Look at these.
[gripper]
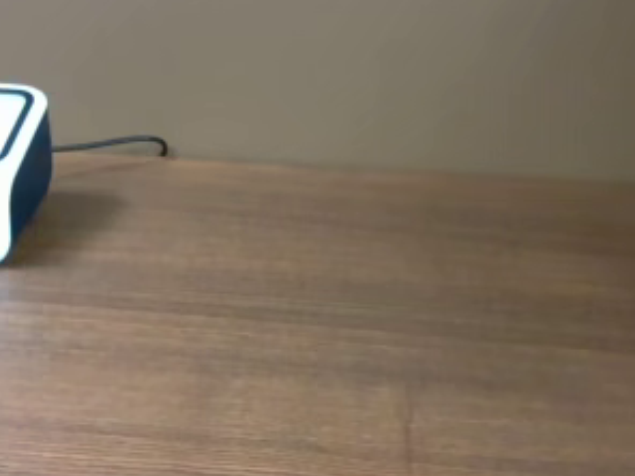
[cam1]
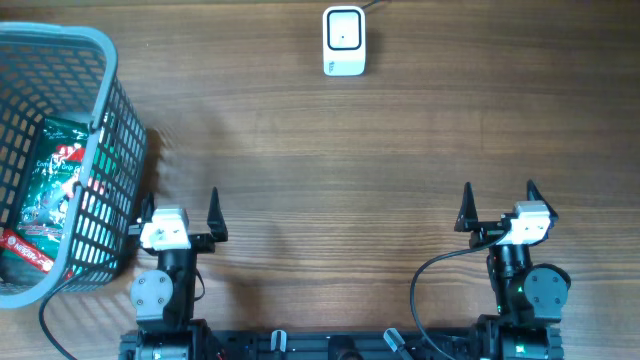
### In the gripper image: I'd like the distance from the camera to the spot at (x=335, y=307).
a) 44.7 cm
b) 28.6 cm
a)

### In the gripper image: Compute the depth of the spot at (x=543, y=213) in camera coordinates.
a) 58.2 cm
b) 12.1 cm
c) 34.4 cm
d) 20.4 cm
a)

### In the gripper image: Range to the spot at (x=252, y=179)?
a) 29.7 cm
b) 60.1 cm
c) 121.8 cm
b)

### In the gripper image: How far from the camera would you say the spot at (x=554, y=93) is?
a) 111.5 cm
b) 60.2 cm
b)

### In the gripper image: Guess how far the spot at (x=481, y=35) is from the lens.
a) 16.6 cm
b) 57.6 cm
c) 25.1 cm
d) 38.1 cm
b)

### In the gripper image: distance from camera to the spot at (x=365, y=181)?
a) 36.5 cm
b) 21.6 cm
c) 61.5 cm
c)

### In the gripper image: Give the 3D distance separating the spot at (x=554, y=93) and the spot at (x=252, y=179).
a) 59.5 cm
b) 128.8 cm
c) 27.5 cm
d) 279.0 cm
c)

